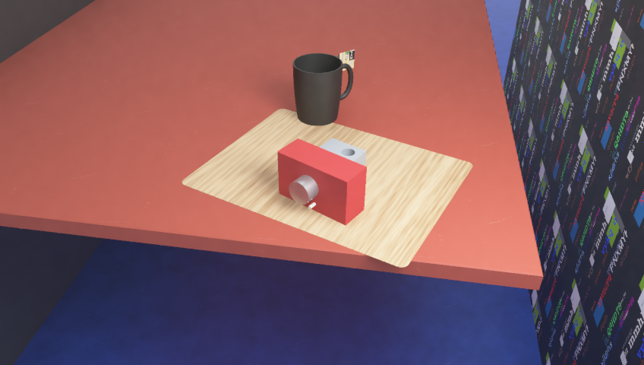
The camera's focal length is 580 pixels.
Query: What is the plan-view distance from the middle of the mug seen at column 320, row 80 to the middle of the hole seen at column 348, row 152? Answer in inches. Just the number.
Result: 7.1
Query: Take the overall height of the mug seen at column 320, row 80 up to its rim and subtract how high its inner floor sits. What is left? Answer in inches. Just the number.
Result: 4.1
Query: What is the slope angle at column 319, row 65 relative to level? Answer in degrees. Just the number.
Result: 89
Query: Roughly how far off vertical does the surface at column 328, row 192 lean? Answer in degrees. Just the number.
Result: 0
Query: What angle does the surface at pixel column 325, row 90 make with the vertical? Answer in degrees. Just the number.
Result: 2
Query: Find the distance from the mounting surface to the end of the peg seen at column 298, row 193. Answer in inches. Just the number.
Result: 0.9
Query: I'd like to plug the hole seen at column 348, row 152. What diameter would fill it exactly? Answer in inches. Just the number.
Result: 0.9
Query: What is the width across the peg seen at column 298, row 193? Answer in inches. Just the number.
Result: 1.5
